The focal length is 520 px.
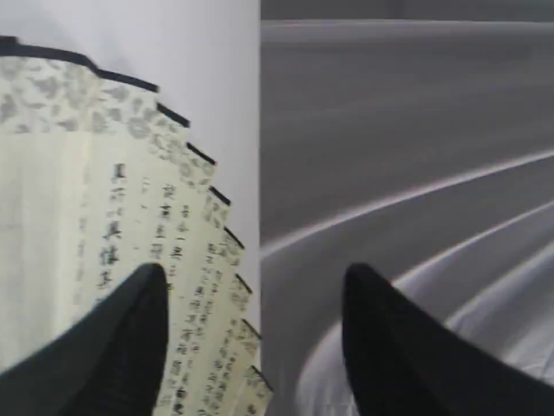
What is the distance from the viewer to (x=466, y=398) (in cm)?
6.8

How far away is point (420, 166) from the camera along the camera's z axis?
1.31 m

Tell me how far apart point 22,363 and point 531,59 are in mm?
1264

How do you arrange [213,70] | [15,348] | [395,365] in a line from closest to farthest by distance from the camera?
[395,365], [15,348], [213,70]

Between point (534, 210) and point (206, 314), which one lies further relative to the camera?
point (534, 210)

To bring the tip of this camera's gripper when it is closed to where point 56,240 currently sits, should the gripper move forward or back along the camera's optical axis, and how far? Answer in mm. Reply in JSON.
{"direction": "forward", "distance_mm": 77}

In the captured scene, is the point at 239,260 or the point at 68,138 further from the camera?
the point at 239,260

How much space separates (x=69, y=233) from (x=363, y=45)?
3.485 feet

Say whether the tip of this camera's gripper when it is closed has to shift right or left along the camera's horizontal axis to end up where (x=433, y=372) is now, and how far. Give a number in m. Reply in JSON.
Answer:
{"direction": "right", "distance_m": 0.026}

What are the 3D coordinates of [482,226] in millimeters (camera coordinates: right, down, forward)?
(536, 47, 1406)

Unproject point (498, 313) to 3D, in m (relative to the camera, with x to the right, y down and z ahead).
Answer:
(0.651, 0.308, 1.599)

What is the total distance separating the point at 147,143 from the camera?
261mm

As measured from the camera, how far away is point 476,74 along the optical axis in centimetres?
117.2

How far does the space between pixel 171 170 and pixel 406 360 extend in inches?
9.19

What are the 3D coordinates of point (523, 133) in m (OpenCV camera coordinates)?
(0.570, -0.175, 1.238)

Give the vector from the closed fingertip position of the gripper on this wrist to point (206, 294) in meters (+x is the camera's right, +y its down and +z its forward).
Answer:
(-0.050, 0.045, 0.286)

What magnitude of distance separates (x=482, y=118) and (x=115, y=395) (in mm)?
1273

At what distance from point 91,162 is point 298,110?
1073 mm

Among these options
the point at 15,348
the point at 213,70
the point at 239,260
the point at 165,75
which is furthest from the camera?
the point at 239,260

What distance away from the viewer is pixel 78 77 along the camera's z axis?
19.5cm

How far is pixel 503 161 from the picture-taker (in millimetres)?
1286

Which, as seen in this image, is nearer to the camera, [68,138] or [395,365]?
[395,365]

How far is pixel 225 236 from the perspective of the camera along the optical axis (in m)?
0.43

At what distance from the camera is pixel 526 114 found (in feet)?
3.97

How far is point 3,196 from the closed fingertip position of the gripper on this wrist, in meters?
0.10

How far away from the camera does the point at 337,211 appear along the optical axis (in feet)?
4.63

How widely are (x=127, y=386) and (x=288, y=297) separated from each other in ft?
5.08
